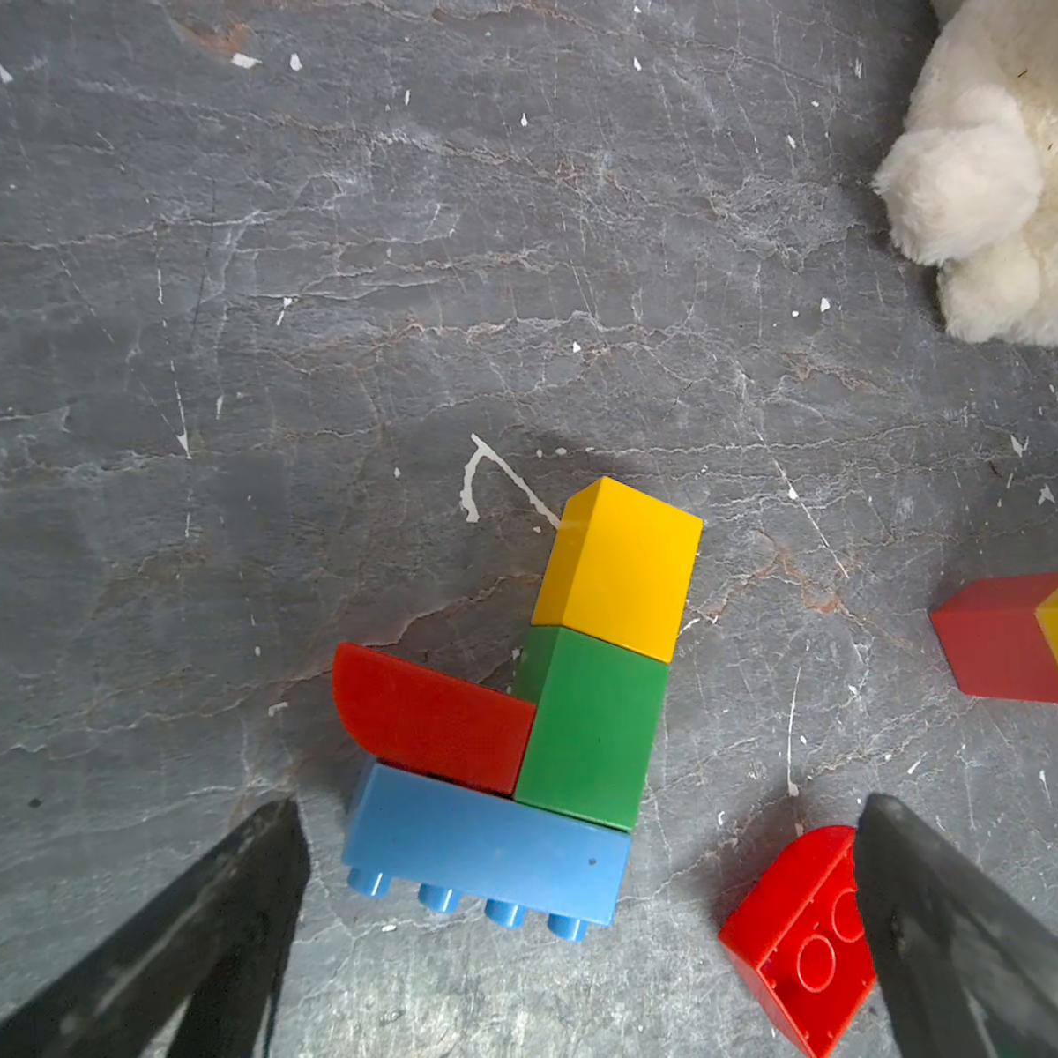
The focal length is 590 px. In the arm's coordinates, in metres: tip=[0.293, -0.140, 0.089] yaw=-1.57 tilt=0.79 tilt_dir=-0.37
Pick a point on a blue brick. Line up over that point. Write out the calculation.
Blue brick: at (485, 851)
Spot straight below the gripper: (512, 789)
Offset right in the picture ≈ -0.006 m
Offset up in the picture ≈ -0.012 m
Picture right, in the arm's axes = (cos(yaw), sin(yaw)) = (cos(-1.57), sin(-1.57)) = (0.001, -1.000)
Picture up, in the arm's axes = (-sin(yaw), cos(yaw)) = (1.000, 0.001)
Move = offset right × picture right + offset up × picture up = -0.006 × (0.001, -1.000) + (-0.012) × (1.000, 0.001) = (-0.012, 0.006) m
Target = tip + move = (0.293, -0.140) + (-0.012, 0.006) = (0.281, -0.134) m
Length of the move = √((-0.012)² + 0.006²) = 0.013 m
Lined up to begin with (within 0.02 m)? 0.013 < 0.02, so yes
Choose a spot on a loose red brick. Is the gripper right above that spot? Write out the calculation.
Loose red brick: at (795, 935)
Spot straight below the gripper: (512, 789)
Offset right in the picture ≈ 0.086 m
Offset up in the picture ≈ -0.043 m
Picture right, in the arm's axes = (cos(yaw), sin(yaw)) = (cos(-1.57), sin(-1.57)) = (0.001, -1.000)
Picture up, in the arm's axes = (-sin(yaw), cos(yaw)) = (1.000, 0.001)
Move = offset right × picture right + offset up × picture up = 0.086 × (0.001, -1.000) + (-0.043) × (1.000, 0.001) = (-0.043, -0.086) m
Target = tip + move = (0.293, -0.140) + (-0.043, -0.086) = (0.250, -0.226) m
Length of the move = √((-0.043)² + (-0.086)²) = 0.096 m
Lined up (within 0.02 m)? 0.096 ≥ 0.02, so no
